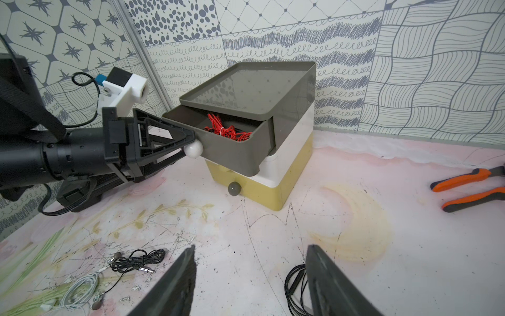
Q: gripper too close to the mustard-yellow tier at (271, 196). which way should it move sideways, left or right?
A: left
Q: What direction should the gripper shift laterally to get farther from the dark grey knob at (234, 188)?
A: right
